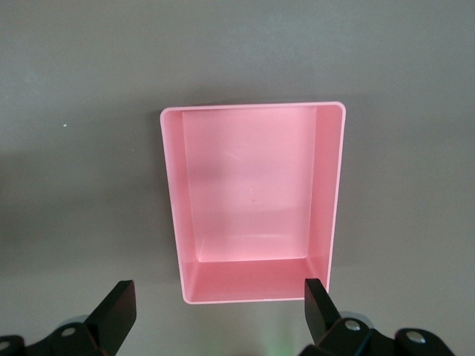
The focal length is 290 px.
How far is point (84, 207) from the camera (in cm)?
51.6
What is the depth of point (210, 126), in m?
0.472
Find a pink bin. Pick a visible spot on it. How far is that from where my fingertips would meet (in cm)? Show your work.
Where the fingertips would meet: pixel (220, 283), depth: about 16.4 cm
Pink bin: pixel (253, 170), depth: about 50.0 cm
Ahead = object depth - fingertip depth = 50.0 - 16.4 = 33.6 cm
Right of the fingertips: about 3.6 cm
Down from the fingertips: about -7.5 cm
Total distance = sqrt(ahead^2 + right^2 + down^2) = sqrt(33.6^2 + 3.6^2 + (-7.5)^2) = 34.6 cm
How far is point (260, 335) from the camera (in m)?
0.636
